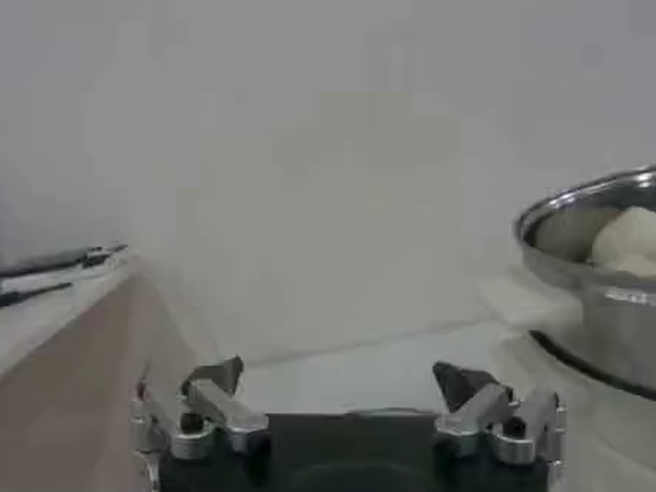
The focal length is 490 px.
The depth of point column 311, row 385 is 27 inches.
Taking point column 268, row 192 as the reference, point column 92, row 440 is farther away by 6 inches.
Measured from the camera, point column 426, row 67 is 25 inches away.
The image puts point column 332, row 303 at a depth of 29 inches.
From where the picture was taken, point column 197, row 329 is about 31 inches away.
